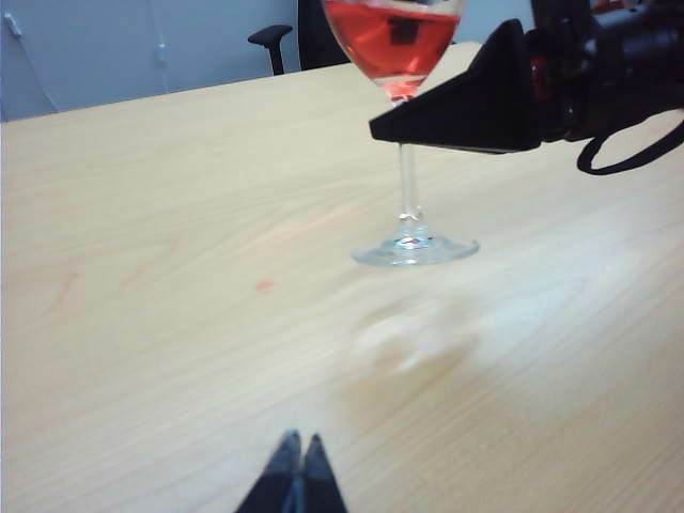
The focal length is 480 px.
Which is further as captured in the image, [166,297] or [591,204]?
[591,204]

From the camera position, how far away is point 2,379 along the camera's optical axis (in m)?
0.268

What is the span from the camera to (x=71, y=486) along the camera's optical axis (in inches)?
8.60

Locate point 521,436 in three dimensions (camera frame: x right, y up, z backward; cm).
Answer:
(8.3, -8.7, -23.8)

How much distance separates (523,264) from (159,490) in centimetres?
26.9

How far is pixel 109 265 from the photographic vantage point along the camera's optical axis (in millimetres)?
352

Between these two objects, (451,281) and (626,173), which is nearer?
(451,281)

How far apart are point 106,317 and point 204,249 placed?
86 millimetres

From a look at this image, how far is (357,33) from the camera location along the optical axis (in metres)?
0.237

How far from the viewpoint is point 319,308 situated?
315 mm

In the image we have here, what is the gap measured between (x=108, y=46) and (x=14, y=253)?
4.896 feet

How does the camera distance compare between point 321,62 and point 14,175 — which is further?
point 321,62

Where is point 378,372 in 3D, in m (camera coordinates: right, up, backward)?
(0.015, -0.064, -0.271)

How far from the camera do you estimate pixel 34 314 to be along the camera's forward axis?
0.310m

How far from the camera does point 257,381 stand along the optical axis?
26.7 centimetres

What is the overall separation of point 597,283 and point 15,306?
1.274 ft

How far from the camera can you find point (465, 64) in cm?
79.6
